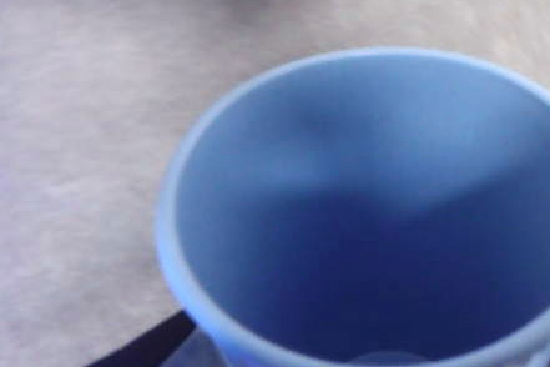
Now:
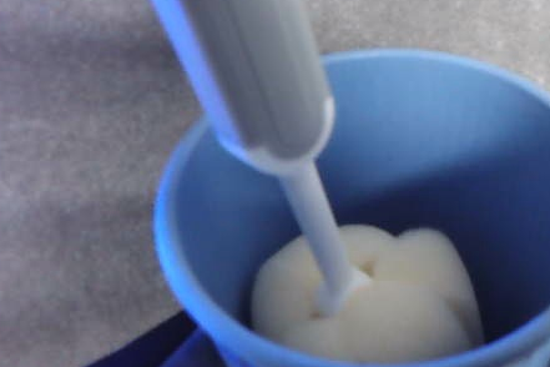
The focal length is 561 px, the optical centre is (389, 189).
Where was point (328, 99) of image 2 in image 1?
moved
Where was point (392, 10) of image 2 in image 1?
out of view
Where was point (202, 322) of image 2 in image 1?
on the gripper
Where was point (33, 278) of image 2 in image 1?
out of view
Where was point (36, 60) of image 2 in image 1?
out of view
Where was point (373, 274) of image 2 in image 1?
out of view
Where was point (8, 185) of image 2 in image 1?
out of view
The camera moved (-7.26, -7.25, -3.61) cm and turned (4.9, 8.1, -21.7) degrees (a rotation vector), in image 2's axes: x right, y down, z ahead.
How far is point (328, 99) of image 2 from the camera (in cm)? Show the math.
Same point in image 1: it moved, so can't triangulate
Estimated depth ≈ 8.3 cm
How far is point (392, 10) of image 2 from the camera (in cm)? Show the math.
Same point in image 1: out of view, so can't triangulate
Estimated depth ≈ 20.3 cm
